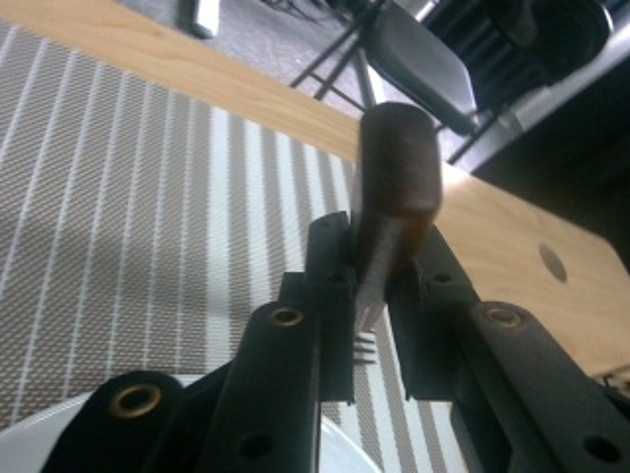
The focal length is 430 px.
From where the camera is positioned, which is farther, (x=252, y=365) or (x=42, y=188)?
(x=42, y=188)

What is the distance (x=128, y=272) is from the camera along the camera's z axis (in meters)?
0.183

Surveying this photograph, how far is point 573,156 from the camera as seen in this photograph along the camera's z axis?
4.595ft

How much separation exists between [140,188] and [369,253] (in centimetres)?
16.0

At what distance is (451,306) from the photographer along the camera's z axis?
76 millimetres

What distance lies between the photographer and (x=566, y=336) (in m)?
0.390

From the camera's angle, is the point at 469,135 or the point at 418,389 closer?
the point at 418,389

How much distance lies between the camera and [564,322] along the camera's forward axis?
40.0 centimetres

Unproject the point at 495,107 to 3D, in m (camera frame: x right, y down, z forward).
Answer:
(0.484, -0.346, 1.127)

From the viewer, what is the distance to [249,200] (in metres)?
0.244

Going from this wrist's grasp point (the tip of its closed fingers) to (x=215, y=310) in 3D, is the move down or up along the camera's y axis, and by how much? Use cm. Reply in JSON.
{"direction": "down", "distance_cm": 2.6}

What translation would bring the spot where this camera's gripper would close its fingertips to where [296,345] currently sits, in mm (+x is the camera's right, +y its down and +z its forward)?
(-16, 9, -48)

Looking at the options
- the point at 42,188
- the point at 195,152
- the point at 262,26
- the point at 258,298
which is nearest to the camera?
the point at 42,188

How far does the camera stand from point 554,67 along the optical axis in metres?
0.989

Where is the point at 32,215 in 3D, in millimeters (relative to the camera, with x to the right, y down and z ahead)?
(-112, -8, 173)

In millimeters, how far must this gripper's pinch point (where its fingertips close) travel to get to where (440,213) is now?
273

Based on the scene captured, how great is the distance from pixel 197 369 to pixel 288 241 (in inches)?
3.61

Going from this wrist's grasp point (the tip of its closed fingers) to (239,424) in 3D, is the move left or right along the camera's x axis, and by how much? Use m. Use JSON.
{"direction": "left", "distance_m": 0.022}

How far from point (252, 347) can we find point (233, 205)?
0.580 ft

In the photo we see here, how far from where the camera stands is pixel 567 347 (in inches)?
14.95

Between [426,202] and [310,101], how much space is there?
28.8 centimetres

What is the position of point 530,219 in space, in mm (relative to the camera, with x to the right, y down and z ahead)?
(250, -19, 486)

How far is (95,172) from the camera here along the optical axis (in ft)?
0.650

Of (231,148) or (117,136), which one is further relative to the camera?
(231,148)

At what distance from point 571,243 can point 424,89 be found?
595mm

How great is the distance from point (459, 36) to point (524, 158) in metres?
0.852

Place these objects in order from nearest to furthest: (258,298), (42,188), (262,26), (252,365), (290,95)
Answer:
(252,365)
(42,188)
(258,298)
(290,95)
(262,26)
